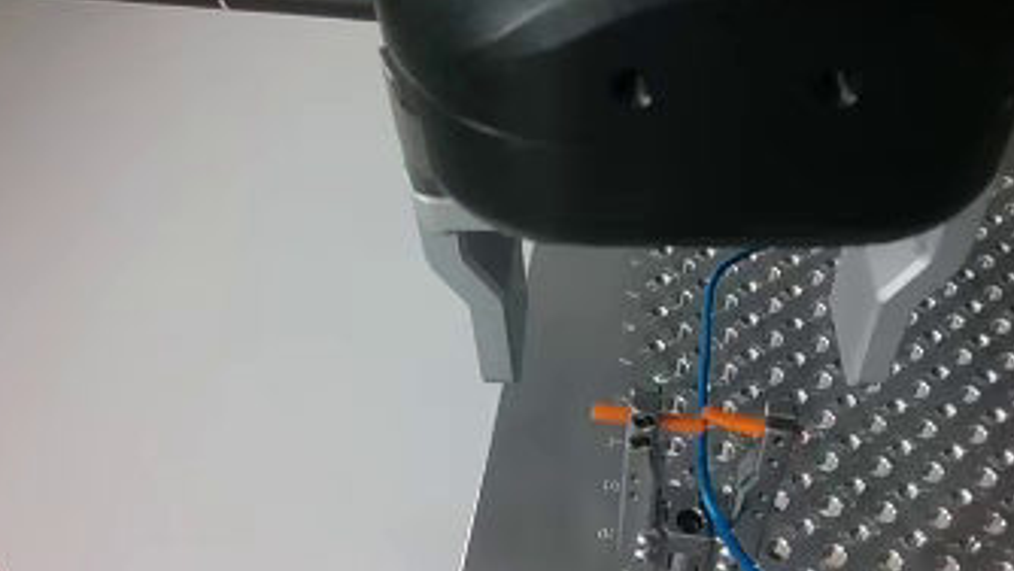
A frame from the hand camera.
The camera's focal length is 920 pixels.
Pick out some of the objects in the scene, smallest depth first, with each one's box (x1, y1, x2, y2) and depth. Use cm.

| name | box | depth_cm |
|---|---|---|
| orange plastic strip | [592, 404, 765, 437] | 17.8 |
| gray metal bracket | [616, 392, 662, 562] | 18.6 |

